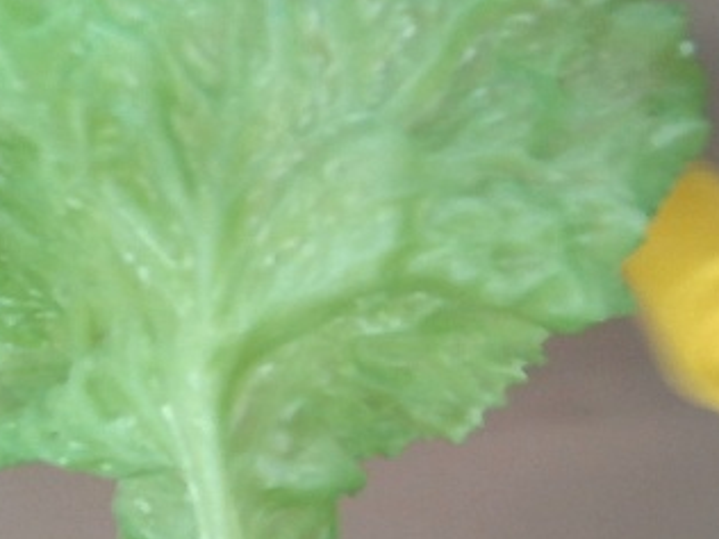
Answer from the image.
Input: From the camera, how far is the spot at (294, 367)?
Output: 119 millimetres
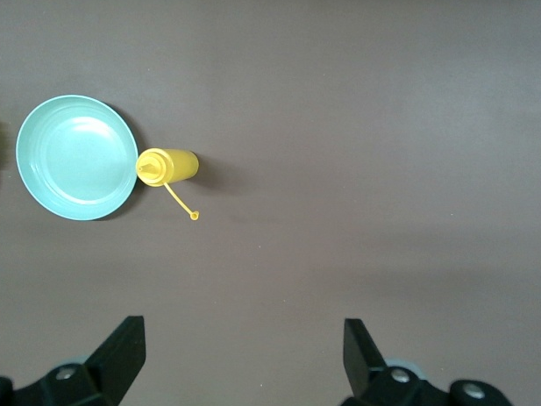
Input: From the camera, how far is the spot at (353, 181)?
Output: 553 millimetres
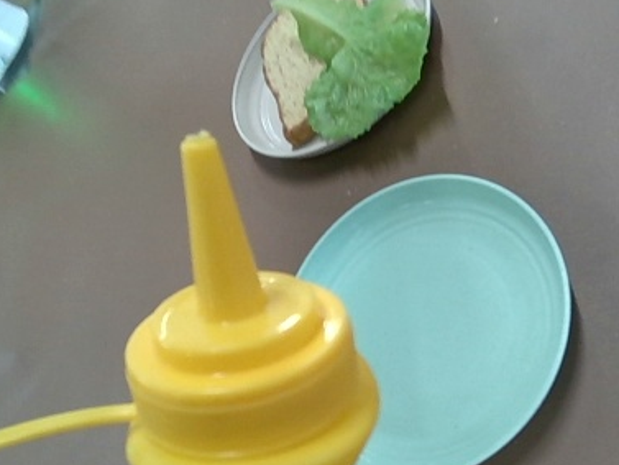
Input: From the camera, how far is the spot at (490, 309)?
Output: 375 millimetres
